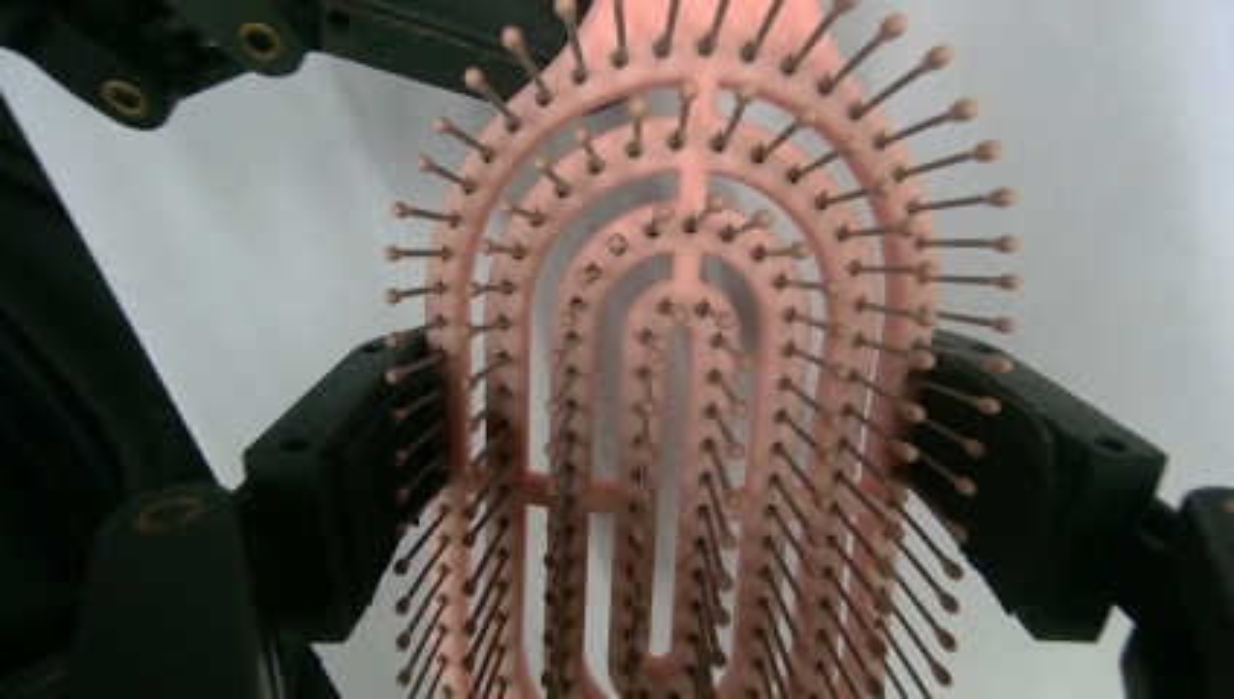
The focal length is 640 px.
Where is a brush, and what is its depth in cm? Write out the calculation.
Position in the image: (682, 240)
Endpoints: (441, 350), (944, 346)
Span in pixels = √((944 - 441)² + (350 - 346)²) = 503 px
Real span ≈ 6.4 cm
Distance from the camera = focal length × real span / span in pixels = 640 × 6.4 / 503 = 8.1 cm
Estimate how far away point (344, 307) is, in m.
0.137
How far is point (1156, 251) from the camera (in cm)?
12.0
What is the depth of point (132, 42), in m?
0.080
